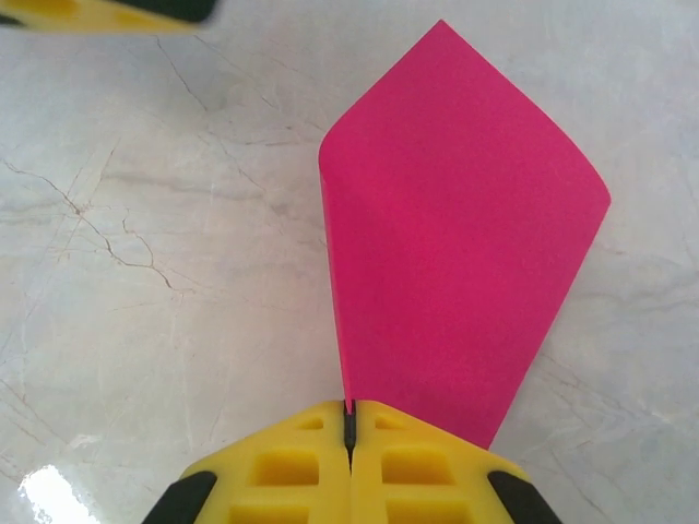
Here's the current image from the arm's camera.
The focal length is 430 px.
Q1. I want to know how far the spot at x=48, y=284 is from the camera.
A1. 15 cm

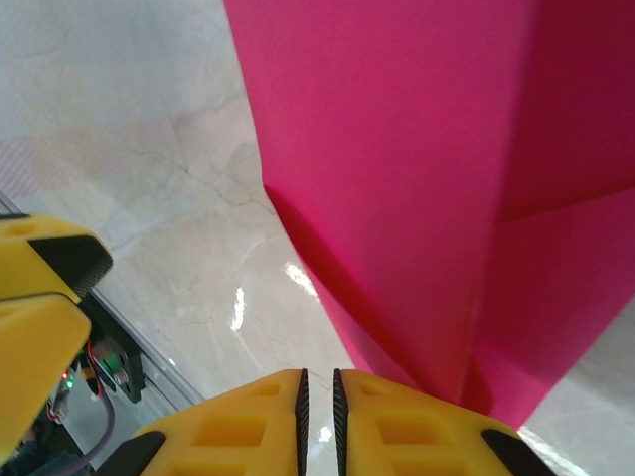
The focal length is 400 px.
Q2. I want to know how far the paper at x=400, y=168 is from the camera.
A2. 9 cm

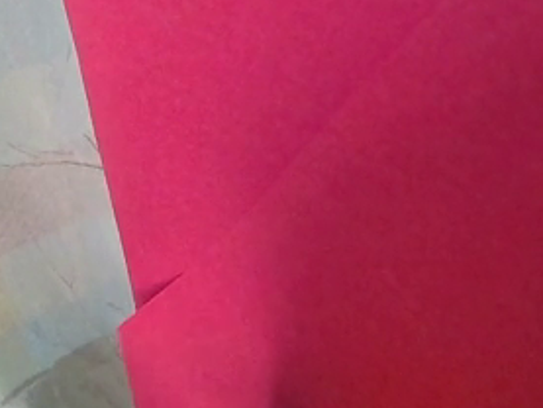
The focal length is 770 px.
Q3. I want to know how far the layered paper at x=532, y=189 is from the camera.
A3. 5 cm

